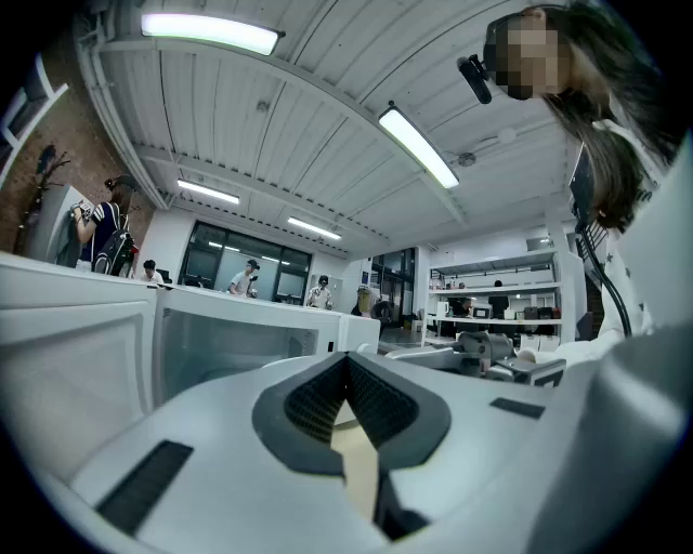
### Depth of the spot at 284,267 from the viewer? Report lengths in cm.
448.6 cm

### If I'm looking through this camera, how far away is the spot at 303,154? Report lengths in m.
1.821 m

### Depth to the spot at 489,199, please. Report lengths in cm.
193.5 cm

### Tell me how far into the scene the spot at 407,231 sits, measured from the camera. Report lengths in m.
3.426 m

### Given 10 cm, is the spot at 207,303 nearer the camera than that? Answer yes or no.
no

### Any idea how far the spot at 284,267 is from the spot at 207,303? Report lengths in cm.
454.4 cm

